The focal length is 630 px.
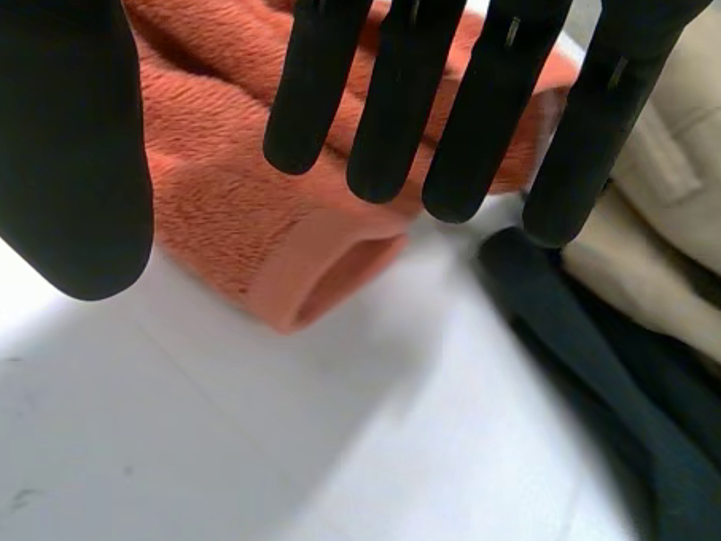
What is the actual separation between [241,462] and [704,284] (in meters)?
0.168

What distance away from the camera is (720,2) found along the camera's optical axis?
0.532 metres

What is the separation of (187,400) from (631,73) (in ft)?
0.437

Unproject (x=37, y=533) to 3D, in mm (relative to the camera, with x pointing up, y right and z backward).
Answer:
(-58, -71, -134)

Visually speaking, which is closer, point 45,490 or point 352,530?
point 45,490

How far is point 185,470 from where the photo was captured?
0.160 meters

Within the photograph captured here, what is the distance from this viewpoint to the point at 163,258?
7.59 inches

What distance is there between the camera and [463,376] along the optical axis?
239 mm

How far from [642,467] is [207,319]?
17.2 cm

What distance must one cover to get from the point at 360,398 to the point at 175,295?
0.068 metres

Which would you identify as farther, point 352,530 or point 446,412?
point 446,412

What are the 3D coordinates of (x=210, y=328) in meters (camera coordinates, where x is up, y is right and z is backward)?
(-0.018, -0.045, -0.189)

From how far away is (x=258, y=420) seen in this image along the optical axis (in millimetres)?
180

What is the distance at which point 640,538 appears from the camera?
244 millimetres

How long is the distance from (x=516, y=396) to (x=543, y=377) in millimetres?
23

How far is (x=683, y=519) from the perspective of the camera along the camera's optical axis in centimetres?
22.5

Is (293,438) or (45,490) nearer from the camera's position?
(45,490)

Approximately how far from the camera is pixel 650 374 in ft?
0.794

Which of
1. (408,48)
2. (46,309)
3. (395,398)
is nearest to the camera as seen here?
(408,48)

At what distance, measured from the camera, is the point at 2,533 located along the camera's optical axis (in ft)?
0.427

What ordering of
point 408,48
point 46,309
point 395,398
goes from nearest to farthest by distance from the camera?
point 408,48 < point 46,309 < point 395,398

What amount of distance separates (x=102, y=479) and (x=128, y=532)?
0.014 meters

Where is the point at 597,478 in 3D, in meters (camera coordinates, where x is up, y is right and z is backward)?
(-0.082, 0.094, -0.250)
